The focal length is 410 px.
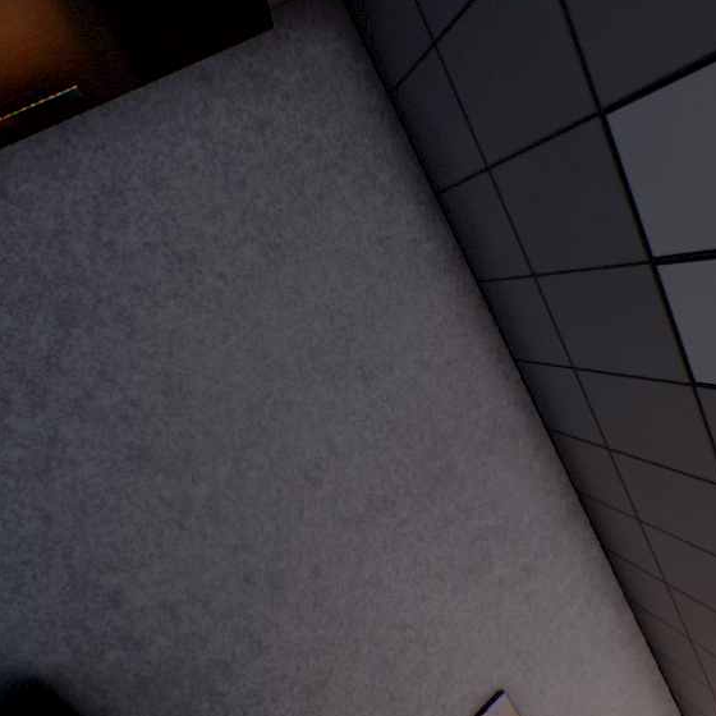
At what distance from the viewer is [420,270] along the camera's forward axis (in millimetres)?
2084

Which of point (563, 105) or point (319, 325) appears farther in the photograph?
point (319, 325)

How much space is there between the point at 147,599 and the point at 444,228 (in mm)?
2215

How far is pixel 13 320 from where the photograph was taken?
58.3 inches

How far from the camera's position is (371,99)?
1.90 meters

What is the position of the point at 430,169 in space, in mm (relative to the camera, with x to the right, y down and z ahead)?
(347, -913, 1986)

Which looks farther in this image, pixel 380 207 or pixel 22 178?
pixel 380 207

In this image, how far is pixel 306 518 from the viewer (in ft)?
6.53

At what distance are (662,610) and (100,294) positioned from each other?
358 cm

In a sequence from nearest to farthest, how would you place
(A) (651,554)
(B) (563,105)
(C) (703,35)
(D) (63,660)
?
1. (C) (703,35)
2. (B) (563,105)
3. (D) (63,660)
4. (A) (651,554)

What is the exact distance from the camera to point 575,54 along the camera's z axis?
120cm

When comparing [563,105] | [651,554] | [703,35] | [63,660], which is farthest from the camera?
[651,554]

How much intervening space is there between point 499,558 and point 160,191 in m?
2.62

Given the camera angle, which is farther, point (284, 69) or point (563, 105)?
point (284, 69)

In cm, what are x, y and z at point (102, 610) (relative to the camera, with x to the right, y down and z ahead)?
(-108, 106, 169)

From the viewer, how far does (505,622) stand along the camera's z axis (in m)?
2.54

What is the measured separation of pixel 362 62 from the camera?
1.87 meters

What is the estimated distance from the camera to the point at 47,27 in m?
1.05

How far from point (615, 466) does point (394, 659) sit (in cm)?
158

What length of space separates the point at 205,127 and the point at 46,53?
63cm

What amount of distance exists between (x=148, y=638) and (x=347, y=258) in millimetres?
1918

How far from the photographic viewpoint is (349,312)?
1.97 m

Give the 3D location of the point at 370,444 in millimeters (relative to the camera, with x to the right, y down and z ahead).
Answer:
(59, 435, 2077)
